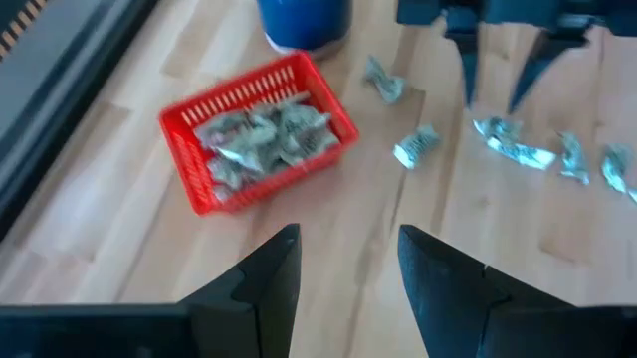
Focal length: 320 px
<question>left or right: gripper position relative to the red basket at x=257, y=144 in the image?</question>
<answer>right</answer>
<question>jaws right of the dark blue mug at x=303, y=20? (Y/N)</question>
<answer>Y</answer>
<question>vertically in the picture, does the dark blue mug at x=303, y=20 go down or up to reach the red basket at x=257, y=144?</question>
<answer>down</answer>
